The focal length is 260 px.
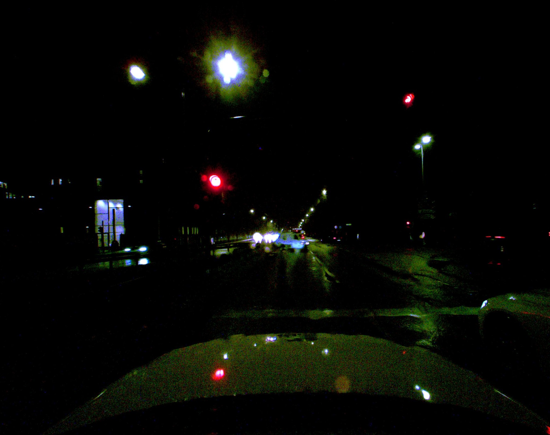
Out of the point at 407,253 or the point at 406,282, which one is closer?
the point at 406,282

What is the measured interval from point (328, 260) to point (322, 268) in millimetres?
3980

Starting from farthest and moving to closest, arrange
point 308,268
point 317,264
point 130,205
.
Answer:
1. point 130,205
2. point 317,264
3. point 308,268

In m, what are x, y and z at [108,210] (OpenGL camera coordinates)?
(-17.90, 0.75, -29.75)

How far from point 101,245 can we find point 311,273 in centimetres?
2639

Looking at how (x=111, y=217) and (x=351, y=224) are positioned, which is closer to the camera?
(x=111, y=217)

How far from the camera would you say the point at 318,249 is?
23.8 meters

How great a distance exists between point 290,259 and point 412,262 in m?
12.2

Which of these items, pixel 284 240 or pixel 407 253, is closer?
pixel 407 253

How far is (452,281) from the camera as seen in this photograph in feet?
24.7

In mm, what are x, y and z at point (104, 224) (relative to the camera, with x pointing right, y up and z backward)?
(-18178, -830, -29339)

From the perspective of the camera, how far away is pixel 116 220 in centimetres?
2998

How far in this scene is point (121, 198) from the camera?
44.7 meters

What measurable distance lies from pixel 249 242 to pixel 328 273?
33.3 ft

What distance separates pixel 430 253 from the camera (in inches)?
669

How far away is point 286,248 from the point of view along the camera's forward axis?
24.0 m

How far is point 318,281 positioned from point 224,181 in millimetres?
4674

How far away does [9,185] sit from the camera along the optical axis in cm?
317

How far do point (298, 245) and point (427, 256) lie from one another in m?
10.5

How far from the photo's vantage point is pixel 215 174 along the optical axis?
9159mm

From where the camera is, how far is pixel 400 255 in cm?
1628

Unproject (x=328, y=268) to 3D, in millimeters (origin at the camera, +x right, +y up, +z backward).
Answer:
(2374, -2238, -11249)

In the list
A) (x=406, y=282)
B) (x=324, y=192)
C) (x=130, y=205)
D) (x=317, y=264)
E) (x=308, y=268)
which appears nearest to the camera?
(x=406, y=282)
